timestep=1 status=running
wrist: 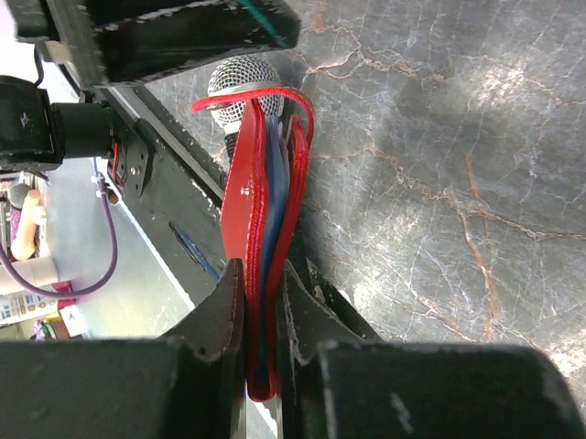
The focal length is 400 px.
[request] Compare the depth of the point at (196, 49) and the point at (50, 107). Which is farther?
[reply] The point at (50, 107)
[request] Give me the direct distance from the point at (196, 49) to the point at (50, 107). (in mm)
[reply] About 336 mm
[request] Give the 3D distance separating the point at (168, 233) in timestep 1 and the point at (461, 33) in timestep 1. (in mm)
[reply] About 325 mm
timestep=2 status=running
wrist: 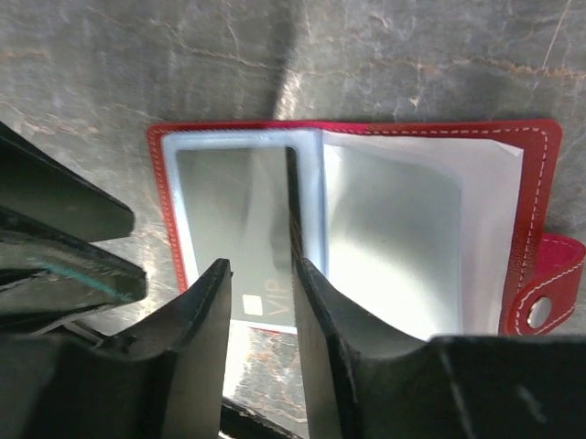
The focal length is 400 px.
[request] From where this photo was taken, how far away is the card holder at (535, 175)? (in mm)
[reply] About 134 mm
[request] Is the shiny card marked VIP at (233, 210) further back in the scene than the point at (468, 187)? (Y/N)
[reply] Y
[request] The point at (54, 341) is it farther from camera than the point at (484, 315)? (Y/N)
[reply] N
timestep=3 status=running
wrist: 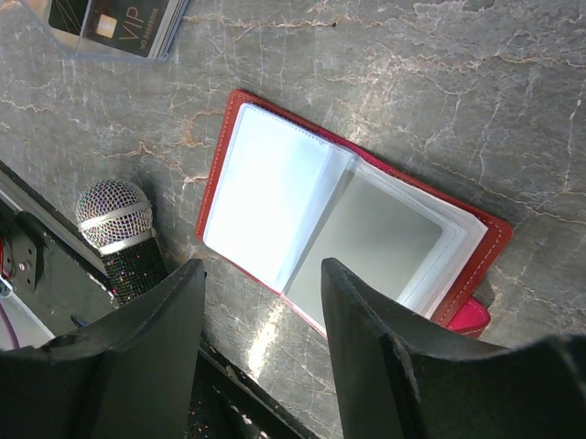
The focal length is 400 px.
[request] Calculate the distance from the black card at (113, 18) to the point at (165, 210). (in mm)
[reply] About 127 mm
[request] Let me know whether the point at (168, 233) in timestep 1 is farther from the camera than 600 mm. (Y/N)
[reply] N
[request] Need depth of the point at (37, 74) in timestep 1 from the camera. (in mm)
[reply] About 640 mm
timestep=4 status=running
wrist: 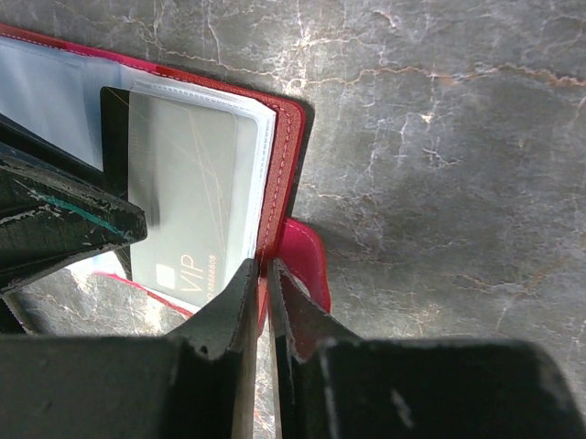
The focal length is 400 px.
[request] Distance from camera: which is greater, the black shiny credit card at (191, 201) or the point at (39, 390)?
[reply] The black shiny credit card at (191, 201)
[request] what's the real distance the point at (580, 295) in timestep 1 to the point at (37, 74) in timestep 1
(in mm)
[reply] About 776 mm
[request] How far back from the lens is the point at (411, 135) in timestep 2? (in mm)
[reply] About 142 mm
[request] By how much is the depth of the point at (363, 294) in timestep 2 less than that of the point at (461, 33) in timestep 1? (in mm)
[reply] 26 mm
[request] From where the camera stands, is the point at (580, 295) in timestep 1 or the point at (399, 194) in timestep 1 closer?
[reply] The point at (580, 295) in timestep 1
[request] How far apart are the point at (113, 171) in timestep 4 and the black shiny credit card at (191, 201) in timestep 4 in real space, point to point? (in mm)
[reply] About 38 mm
